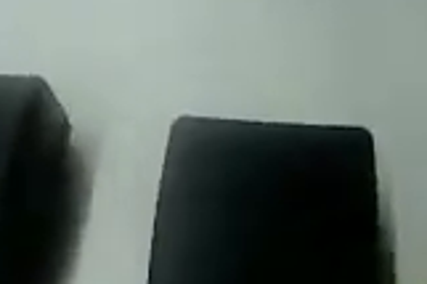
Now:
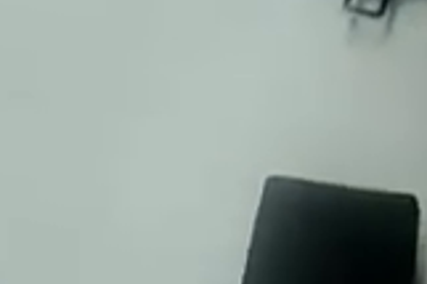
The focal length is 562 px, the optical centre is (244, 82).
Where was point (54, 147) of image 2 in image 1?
out of view
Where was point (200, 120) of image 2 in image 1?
out of view
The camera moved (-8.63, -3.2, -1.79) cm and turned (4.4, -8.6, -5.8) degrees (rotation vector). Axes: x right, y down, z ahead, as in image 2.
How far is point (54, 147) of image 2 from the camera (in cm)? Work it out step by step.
Same point in image 1: out of view, so can't triangulate
Depth by eye ≈ 22.8 cm
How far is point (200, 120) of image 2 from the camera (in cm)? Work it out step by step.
Same point in image 1: out of view, so can't triangulate
Depth by eye ≈ 23.4 cm
